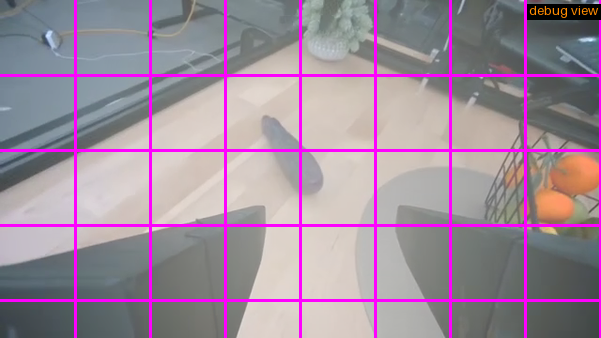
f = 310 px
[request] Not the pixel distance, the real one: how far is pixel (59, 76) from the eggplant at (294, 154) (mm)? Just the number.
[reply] 2112
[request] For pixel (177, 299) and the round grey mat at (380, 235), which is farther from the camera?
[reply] round grey mat at (380, 235)
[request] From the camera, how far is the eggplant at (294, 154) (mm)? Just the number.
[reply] 376
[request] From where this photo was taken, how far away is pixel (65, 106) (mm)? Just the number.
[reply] 1626
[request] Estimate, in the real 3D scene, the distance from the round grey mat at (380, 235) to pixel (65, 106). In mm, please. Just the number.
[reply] 1922
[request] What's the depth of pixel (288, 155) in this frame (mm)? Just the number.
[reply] 379
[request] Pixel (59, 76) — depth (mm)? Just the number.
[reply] 1806
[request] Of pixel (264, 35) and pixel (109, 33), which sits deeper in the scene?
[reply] pixel (109, 33)
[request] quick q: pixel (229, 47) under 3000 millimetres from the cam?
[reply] Yes.
